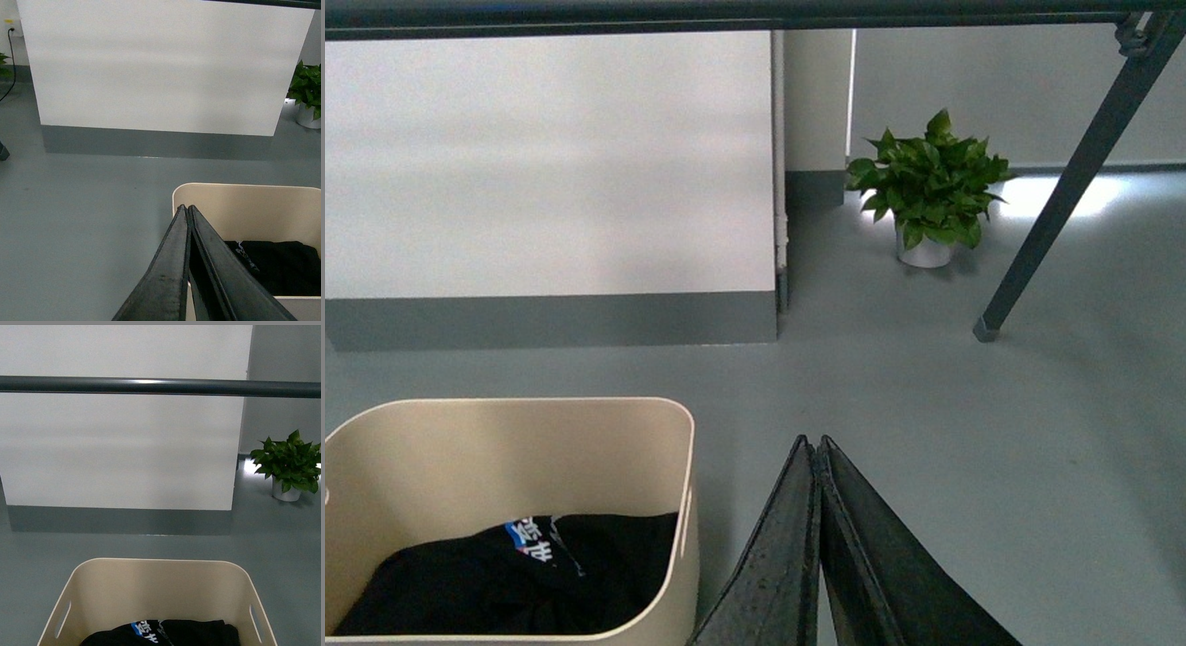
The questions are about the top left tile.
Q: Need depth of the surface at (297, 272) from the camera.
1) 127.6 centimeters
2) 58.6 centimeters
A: 2)
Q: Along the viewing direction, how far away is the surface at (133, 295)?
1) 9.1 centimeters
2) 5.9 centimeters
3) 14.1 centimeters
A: 2)
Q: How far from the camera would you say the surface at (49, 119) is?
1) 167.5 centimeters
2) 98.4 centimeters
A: 2)
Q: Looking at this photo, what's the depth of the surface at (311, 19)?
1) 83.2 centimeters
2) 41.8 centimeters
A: 1)
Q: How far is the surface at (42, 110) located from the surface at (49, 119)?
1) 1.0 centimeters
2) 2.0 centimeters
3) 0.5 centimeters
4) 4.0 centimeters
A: 4)
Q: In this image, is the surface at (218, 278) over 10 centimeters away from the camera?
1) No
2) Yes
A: 1)
